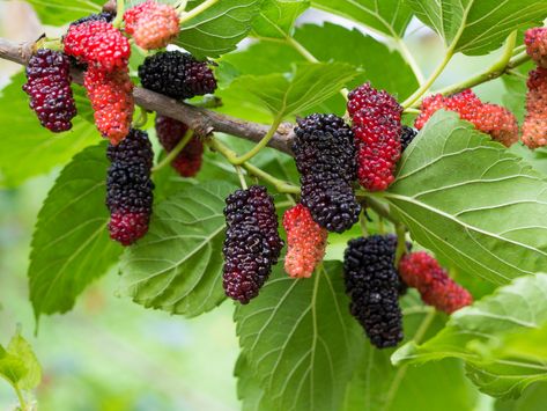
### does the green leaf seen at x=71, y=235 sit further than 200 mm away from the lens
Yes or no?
Yes.

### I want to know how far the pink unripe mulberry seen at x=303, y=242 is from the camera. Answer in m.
The pink unripe mulberry seen at x=303, y=242 sits about 0.276 m away.

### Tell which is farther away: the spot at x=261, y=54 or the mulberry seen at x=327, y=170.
It would be the spot at x=261, y=54.

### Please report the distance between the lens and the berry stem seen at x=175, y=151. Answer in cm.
It's roughly 33.1 cm from the lens.

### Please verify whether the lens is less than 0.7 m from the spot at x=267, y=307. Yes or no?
Yes.

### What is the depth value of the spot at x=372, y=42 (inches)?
The camera is 14.0 in from the spot at x=372, y=42.

